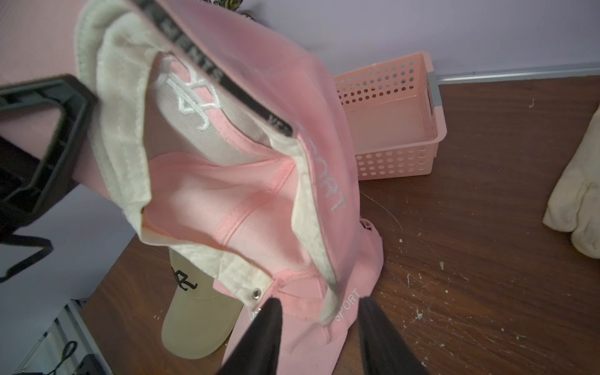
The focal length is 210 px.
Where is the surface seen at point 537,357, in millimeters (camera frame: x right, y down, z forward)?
(229, 159, 211)

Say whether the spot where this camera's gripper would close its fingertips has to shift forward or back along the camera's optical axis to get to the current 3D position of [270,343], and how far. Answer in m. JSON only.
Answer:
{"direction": "back", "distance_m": 0.019}

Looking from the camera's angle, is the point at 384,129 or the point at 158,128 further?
the point at 384,129

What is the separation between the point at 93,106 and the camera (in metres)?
0.115

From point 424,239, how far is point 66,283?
0.816 meters

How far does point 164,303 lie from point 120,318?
0.116m

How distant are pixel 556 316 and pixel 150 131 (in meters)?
0.403

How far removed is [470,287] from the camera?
10.16 inches

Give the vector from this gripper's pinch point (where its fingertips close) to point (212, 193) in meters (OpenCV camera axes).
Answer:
(-0.075, -0.047, 0.064)

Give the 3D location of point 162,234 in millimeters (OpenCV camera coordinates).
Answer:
(-108, 31, 153)

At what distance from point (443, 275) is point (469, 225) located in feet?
0.251

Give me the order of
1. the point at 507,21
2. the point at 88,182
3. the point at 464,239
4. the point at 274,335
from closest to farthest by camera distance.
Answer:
the point at 274,335 → the point at 88,182 → the point at 464,239 → the point at 507,21

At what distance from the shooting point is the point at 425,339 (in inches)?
9.83

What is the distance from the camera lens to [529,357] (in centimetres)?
21.3

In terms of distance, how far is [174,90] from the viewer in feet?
0.387

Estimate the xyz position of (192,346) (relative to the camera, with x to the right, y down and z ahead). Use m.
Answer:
(-0.196, 0.245, 0.348)

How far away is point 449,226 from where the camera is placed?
302mm

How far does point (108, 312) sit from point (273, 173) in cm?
57.3

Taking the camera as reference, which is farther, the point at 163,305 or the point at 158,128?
the point at 163,305

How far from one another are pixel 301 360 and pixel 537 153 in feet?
1.433

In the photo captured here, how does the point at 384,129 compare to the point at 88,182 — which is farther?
the point at 384,129

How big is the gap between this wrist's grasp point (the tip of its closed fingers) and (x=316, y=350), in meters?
0.240

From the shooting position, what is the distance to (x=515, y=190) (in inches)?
11.58

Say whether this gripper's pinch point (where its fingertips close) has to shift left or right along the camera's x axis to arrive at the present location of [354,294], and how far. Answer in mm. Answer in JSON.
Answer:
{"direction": "right", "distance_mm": 56}

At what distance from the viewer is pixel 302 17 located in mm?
474

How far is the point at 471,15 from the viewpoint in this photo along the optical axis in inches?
13.93

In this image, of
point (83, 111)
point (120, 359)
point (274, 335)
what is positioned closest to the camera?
point (274, 335)
